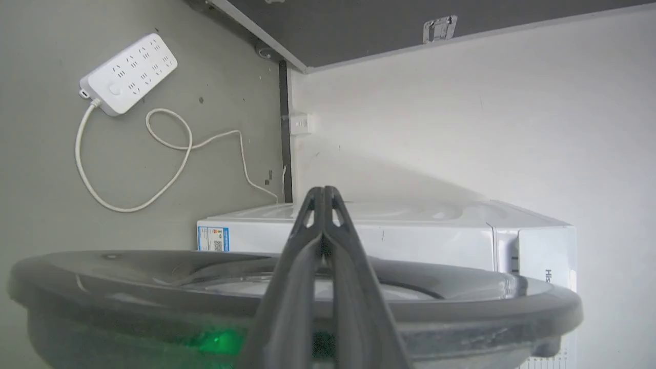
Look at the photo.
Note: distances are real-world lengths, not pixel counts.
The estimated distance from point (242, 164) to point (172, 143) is 27 centimeters.
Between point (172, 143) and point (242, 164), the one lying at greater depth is point (242, 164).
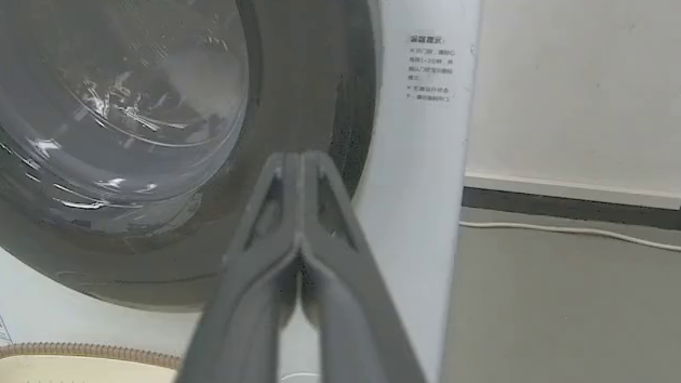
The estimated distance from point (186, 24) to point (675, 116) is 78 centimeters.
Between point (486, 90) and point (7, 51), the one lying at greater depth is point (486, 90).
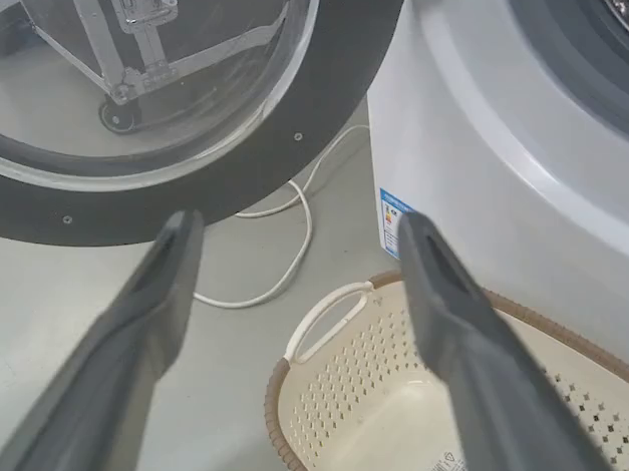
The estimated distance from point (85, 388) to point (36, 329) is 77 centimeters.
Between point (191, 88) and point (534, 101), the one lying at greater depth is point (534, 101).
